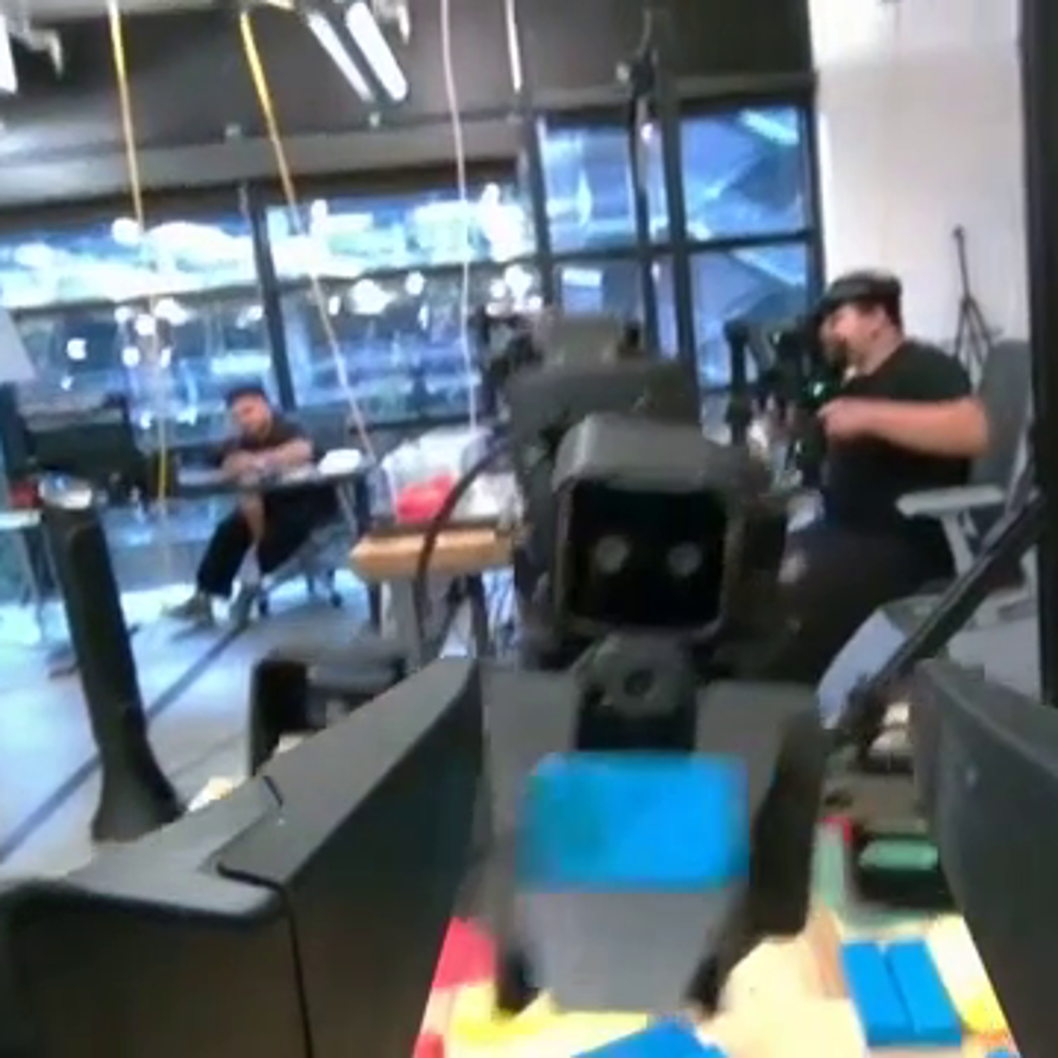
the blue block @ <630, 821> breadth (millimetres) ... 15
